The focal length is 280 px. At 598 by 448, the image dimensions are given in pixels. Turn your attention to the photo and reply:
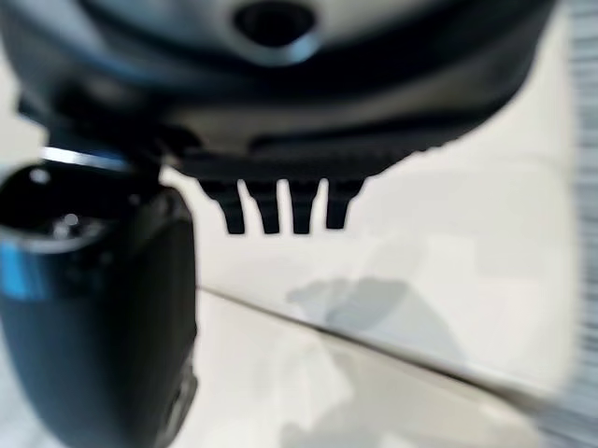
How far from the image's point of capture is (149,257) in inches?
2.45

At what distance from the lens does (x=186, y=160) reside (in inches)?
2.55

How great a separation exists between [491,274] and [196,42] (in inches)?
8.37

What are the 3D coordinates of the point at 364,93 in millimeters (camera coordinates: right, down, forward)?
(11, -23, 47)

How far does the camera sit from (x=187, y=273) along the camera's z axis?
0.075 metres

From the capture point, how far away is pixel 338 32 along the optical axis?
1.61 inches

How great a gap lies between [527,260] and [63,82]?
0.776 feet

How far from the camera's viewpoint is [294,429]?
196mm

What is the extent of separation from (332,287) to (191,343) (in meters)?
0.162

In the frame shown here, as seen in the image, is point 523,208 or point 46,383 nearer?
point 46,383

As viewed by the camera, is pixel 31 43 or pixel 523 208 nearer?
pixel 31 43

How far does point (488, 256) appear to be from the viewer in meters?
0.194

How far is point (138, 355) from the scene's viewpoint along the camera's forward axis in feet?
0.210

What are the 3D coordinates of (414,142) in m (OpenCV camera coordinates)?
(0.025, -0.020, 0.060)

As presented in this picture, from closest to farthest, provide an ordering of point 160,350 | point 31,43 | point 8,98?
point 31,43
point 160,350
point 8,98

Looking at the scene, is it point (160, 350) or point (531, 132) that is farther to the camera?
point (531, 132)

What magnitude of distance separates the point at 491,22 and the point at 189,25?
0.150 ft

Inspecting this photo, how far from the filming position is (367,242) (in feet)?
0.780

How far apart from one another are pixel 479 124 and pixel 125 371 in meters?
0.094

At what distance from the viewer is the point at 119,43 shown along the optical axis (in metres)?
0.040

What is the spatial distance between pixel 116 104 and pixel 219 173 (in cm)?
2.8

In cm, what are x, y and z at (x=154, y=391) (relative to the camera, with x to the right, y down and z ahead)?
(-3.6, 4.0, 7.1)

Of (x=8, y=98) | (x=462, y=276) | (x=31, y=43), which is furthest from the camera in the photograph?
(x=8, y=98)
